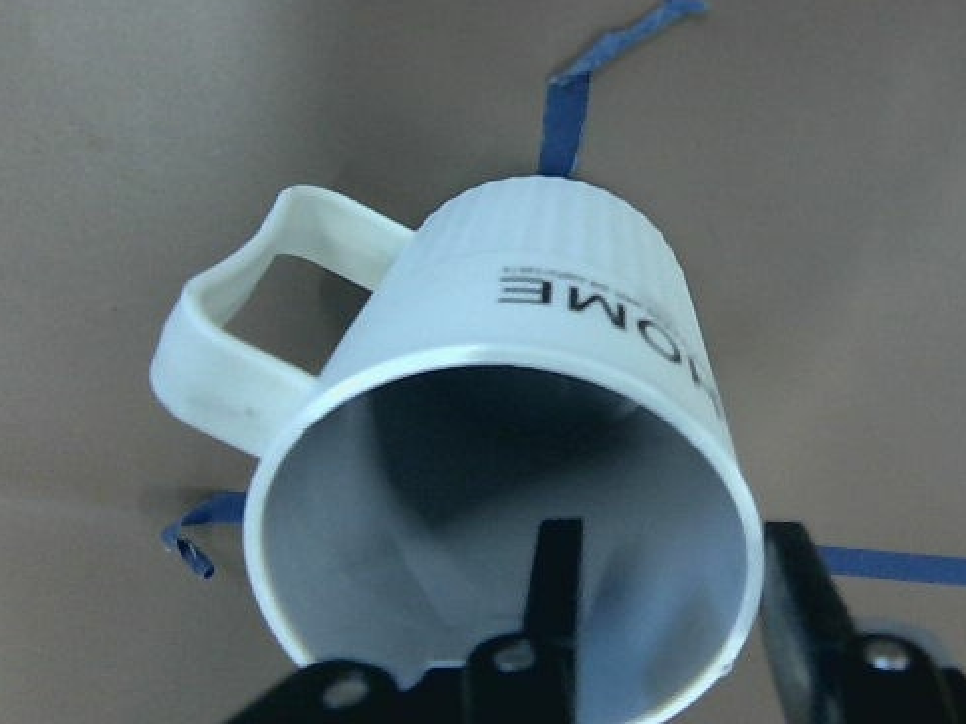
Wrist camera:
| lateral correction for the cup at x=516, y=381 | left |
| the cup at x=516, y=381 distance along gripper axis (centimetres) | 10.8 |
